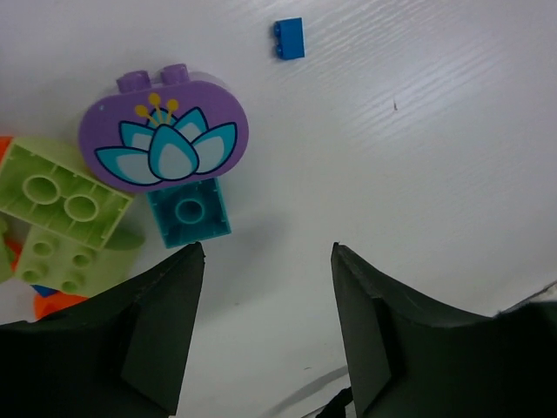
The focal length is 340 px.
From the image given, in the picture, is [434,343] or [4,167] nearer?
[434,343]

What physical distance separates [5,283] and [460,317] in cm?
20.8

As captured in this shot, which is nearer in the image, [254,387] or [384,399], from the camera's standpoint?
[384,399]

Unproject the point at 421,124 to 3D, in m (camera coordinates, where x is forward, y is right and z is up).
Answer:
(0.183, 0.075, 0.046)

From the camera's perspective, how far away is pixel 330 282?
22.1 centimetres

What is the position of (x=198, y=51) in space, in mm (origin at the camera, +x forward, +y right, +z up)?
(145, -35, 67)

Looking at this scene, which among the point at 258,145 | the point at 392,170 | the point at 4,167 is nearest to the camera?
the point at 4,167

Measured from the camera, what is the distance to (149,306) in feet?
0.294

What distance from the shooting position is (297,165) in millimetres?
179

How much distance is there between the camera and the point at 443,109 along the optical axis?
18.1 centimetres

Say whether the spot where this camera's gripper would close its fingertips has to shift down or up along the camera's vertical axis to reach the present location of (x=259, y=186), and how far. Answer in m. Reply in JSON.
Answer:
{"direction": "up", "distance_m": 0.030}

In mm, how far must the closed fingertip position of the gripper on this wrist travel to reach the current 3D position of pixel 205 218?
34

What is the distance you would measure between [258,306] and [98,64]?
158 mm

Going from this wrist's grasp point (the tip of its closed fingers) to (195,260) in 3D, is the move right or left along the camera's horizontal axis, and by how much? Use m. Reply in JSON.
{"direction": "left", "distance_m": 0.028}

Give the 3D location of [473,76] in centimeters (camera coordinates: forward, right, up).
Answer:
(17.6, 10.0, 7.0)

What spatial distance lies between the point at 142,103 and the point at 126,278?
0.331 ft

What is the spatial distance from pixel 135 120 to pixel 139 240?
0.243ft

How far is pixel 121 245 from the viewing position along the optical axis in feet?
0.539

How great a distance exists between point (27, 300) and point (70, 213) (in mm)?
77

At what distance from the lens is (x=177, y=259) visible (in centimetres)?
12.3

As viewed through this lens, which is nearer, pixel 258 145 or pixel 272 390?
pixel 258 145

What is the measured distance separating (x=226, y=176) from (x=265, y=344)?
0.127m

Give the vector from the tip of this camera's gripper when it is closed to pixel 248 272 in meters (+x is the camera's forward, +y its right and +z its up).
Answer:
(0.054, -0.013, -0.019)

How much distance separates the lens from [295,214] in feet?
0.630

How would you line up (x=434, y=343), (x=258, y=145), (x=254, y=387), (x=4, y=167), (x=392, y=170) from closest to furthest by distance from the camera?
(x=434, y=343) < (x=4, y=167) < (x=258, y=145) < (x=392, y=170) < (x=254, y=387)

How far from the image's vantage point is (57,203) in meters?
0.145

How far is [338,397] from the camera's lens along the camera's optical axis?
0.243m
